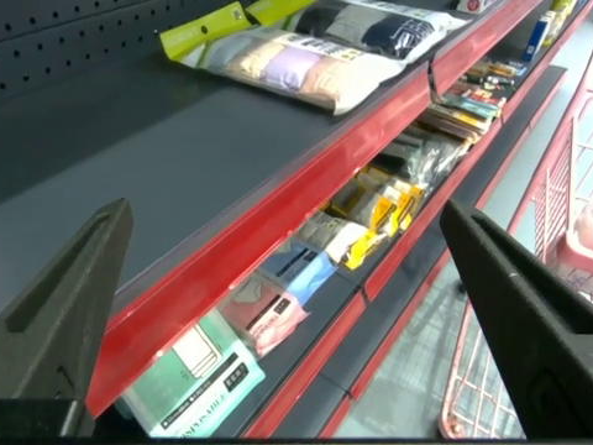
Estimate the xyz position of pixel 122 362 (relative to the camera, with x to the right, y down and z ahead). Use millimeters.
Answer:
(-97, 79, 215)

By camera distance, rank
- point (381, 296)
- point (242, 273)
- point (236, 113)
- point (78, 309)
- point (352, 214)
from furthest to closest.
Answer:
point (381, 296) > point (352, 214) > point (236, 113) > point (242, 273) > point (78, 309)

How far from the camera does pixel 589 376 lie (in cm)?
7.4

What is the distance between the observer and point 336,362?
107.5 cm

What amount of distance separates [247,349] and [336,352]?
52.8 cm

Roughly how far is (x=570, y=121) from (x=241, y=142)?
742mm

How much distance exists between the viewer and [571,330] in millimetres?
87

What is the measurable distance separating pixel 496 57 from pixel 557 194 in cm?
90.4

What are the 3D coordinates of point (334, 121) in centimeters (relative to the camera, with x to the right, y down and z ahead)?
(3.2, -8.8, 36.1)

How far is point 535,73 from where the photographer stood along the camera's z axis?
56.28 inches

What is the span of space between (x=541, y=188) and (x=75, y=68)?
849 millimetres

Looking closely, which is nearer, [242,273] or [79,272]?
[79,272]

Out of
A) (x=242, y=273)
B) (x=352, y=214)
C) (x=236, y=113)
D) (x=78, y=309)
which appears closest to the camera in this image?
(x=78, y=309)

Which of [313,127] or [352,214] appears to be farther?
[352,214]

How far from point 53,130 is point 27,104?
0.237 ft

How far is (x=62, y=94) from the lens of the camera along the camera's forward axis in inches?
16.17

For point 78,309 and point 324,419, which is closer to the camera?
point 78,309

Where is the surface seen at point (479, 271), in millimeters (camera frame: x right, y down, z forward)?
(48, 13, 110)

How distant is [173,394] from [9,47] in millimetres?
455

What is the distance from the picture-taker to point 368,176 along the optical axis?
3.007 feet

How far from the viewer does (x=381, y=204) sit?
867 mm

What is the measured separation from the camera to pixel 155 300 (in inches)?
8.82

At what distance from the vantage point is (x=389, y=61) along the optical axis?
426mm
